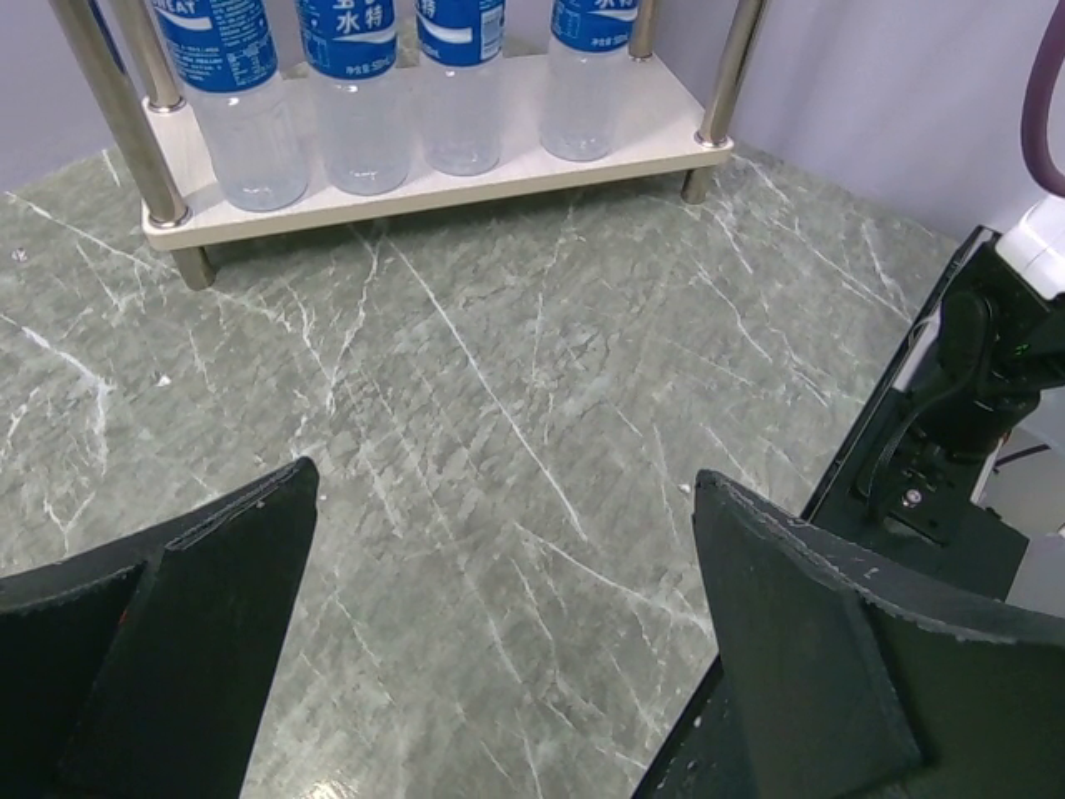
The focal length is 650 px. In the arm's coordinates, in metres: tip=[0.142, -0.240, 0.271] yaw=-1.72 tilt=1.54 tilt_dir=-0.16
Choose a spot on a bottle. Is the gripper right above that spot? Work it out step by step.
Bottle: pixel (220, 42)
Going straight down, the gripper lands at: (477, 727)
Error right in the picture ≈ -0.181 m
Error up in the picture ≈ 0.336 m
Picture right, in the arm's axes = (cos(yaw), sin(yaw)) = (cos(-1.72), sin(-1.72)) = (-0.149, -0.989)
Picture up, in the arm's axes = (-sin(yaw), cos(yaw)) = (0.989, -0.149)
Move = error right × picture right + error up × picture up = -0.181 × (-0.149, -0.989) + 0.336 × (0.989, -0.149) = (0.359, 0.129) m
New position = tip + move = (0.142, -0.240) + (0.359, 0.129) = (0.501, -0.111) m
Length of the move = √(0.359² + 0.129²) = 0.381 m
Lined up (within 0.02 m)? 0.381 ≥ 0.02, so no
